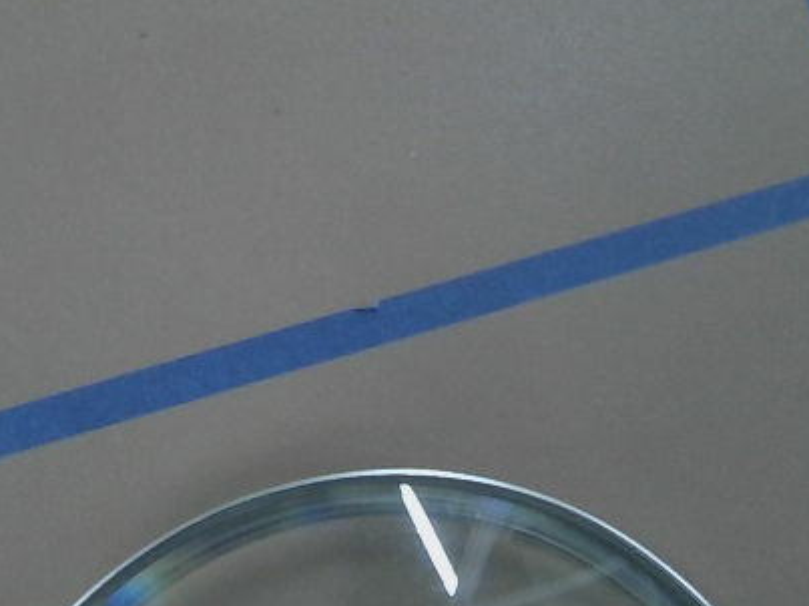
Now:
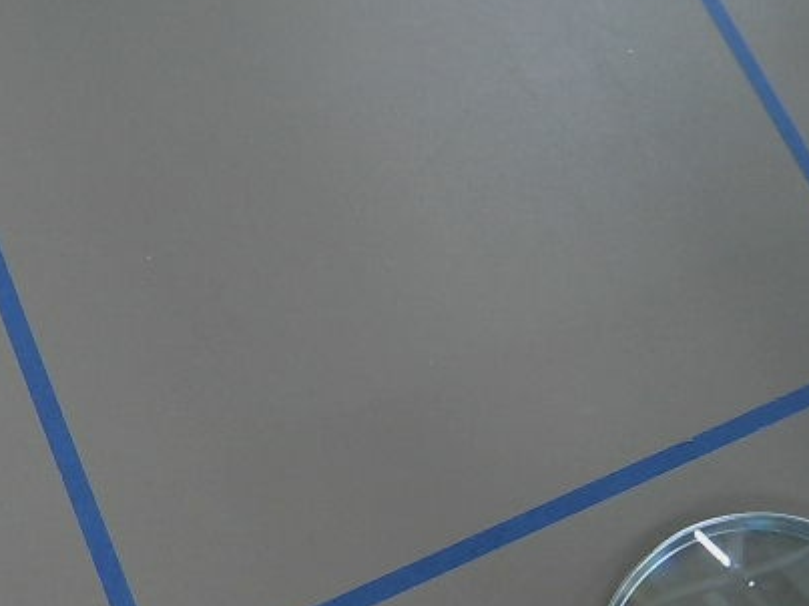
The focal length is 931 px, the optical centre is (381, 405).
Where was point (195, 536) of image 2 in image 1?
out of view
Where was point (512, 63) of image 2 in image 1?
out of view
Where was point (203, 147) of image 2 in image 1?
out of view
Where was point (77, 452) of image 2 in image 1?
out of view
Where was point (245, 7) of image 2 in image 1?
out of view
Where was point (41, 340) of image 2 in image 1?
out of view
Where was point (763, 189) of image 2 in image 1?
out of view
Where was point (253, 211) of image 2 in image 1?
out of view
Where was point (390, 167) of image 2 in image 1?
out of view
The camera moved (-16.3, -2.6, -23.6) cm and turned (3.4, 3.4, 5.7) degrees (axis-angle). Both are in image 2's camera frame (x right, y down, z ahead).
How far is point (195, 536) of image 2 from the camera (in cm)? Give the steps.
Match in image 1: out of view, so can't triangulate
Depth ≈ 41.5 cm
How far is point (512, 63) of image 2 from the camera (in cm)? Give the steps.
Match in image 1: out of view, so can't triangulate
Depth ≈ 49.0 cm
